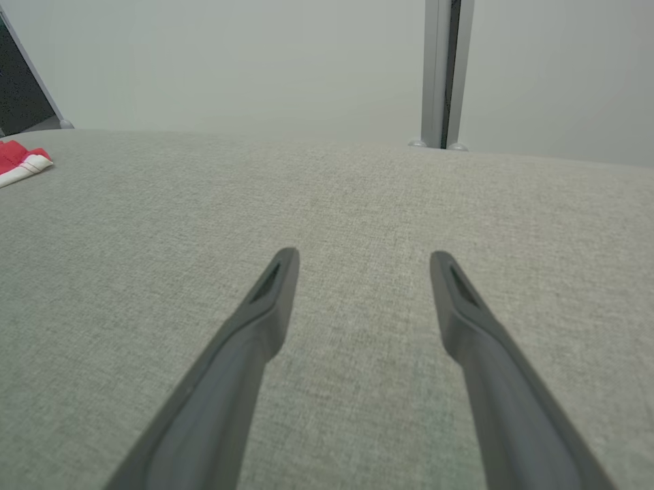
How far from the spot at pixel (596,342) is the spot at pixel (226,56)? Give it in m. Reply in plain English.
The spot at pixel (226,56) and the spot at pixel (596,342) are 0.713 m apart.
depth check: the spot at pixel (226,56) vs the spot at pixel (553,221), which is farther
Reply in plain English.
In terms of distance to the camera, between the spot at pixel (226,56) and the spot at pixel (553,221) the larger belongs to the spot at pixel (226,56).
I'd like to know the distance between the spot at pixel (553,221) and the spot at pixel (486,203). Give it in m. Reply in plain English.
The straight-line distance between the spot at pixel (553,221) and the spot at pixel (486,203) is 0.041 m.
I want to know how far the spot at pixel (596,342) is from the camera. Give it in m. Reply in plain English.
Relative to the camera, the spot at pixel (596,342) sits at a depth of 0.119 m.
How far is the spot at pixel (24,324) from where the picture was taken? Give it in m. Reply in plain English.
The distance between the lens and the spot at pixel (24,324) is 0.172 m.
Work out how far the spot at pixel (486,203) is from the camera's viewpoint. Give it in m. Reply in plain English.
Relative to the camera, the spot at pixel (486,203) sits at a depth of 0.205 m.
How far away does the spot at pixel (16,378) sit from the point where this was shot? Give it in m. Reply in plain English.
The z-distance from the camera to the spot at pixel (16,378) is 0.149 m.
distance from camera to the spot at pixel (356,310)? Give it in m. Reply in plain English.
Looking through the camera, the spot at pixel (356,310) is about 0.149 m away.
